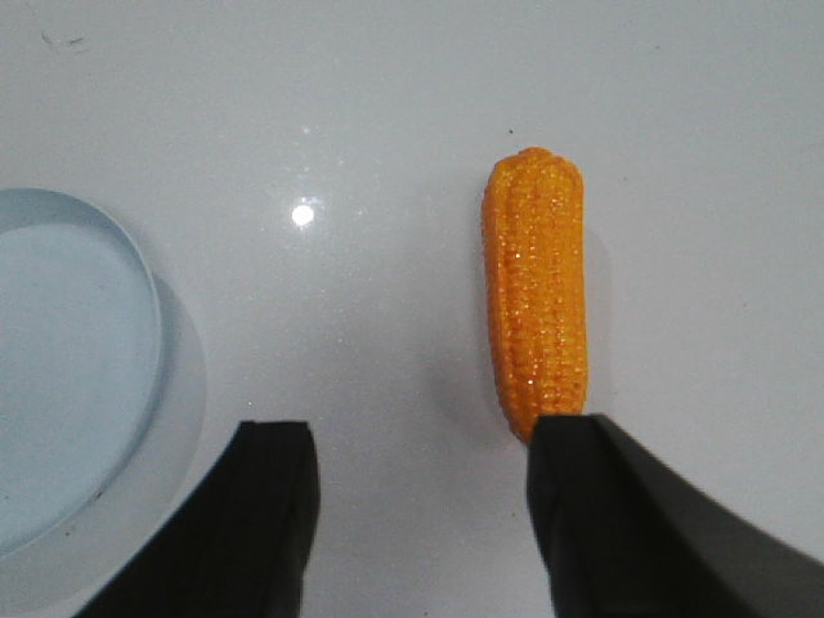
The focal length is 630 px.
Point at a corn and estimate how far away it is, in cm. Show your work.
Pixel: (533, 198)
Endpoints: (487, 295), (583, 293)
Span in the image = sqrt((583 - 487)**2 + (295 - 293)**2) = 96 px
Physical span ~ 4.0 cm
Distance from the camera = focal length * physical span / span in the image = 630 * 4.0 / 96 = 26.2 cm
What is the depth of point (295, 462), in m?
0.10
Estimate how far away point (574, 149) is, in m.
0.33
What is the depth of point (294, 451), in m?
0.10
